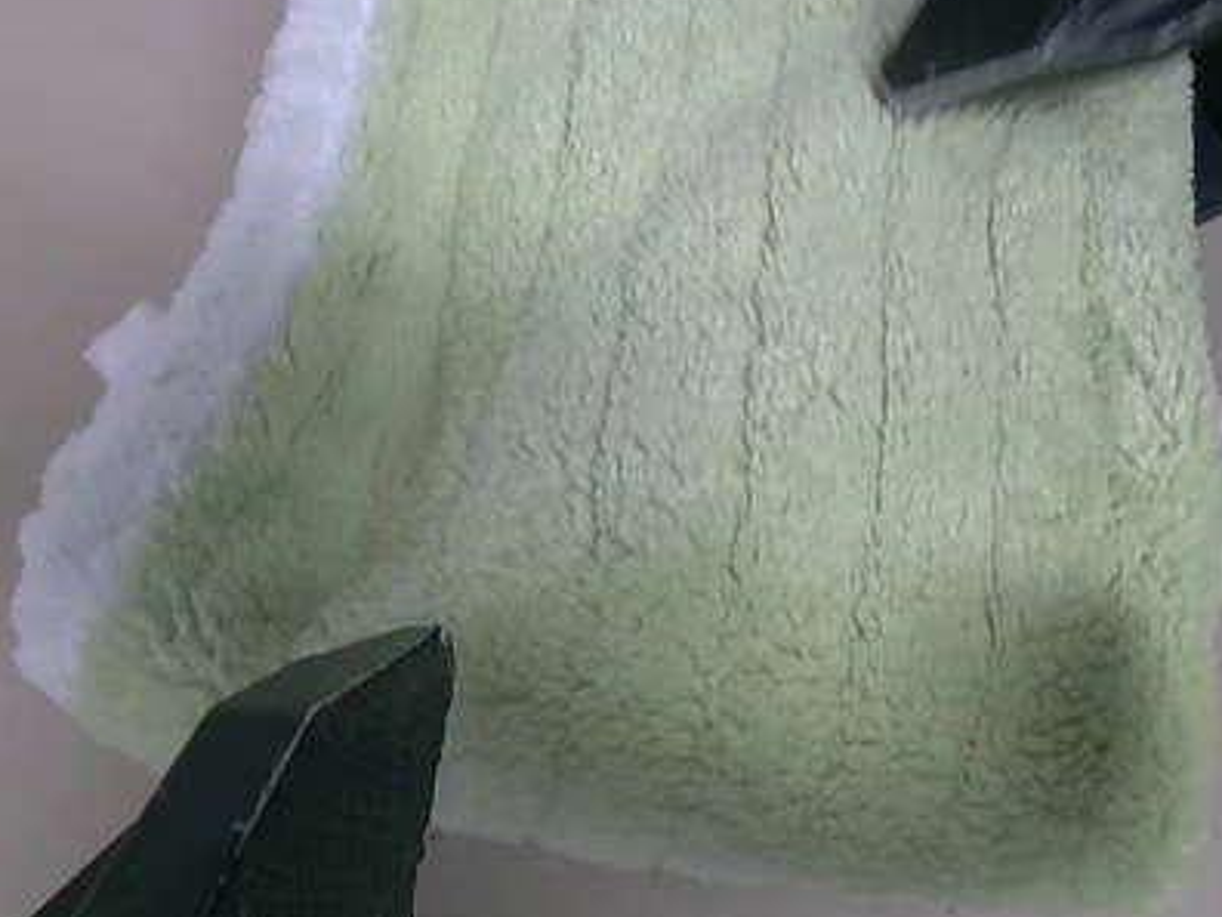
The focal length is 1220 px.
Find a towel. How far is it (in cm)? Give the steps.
Location: (769, 412)
Endpoints: (188, 279), (1209, 369)
Apparent size = √((1209 − 188)² + (369 − 279)²) = 1025 px
Physical size ≈ 10.7 cm
Depth = focal length × physical size ÷ apparent size = 1220 × 10.7 ÷ 1025 = 12.7 cm
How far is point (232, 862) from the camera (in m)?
0.064
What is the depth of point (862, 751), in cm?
11.3
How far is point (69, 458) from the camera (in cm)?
11.6
